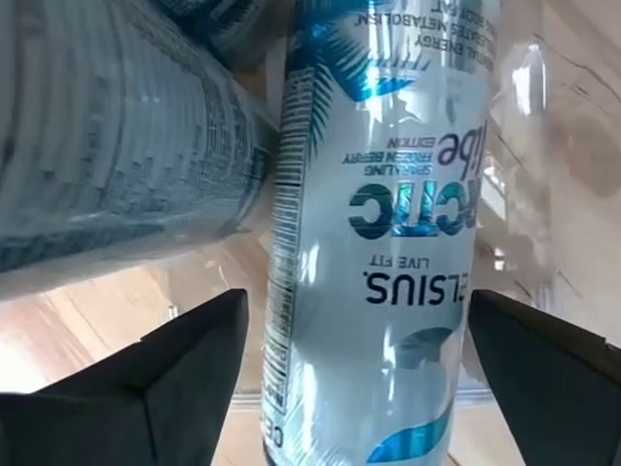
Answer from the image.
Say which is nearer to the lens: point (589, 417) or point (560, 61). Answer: point (589, 417)
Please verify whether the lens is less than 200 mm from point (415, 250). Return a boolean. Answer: True
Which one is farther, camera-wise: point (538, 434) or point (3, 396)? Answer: Point (538, 434) is the farther one.
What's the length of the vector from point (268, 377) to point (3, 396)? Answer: Approximately 72 mm.
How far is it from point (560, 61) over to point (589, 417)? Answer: I get 109 mm.
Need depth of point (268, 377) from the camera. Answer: Around 104 mm.
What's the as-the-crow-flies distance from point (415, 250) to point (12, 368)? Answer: The distance is about 173 mm.
